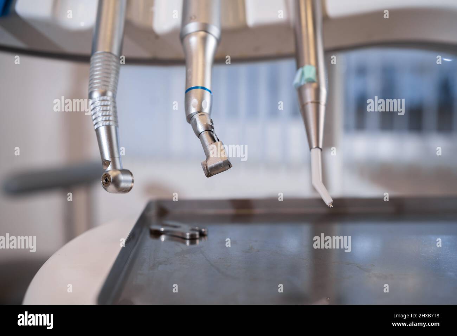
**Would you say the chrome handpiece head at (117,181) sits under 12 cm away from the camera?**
no

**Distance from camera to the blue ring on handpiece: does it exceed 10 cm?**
yes

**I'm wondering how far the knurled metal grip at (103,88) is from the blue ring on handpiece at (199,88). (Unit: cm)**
The straight-line distance between the blue ring on handpiece at (199,88) and the knurled metal grip at (103,88) is 5.0 cm.

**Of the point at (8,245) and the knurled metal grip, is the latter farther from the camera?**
no

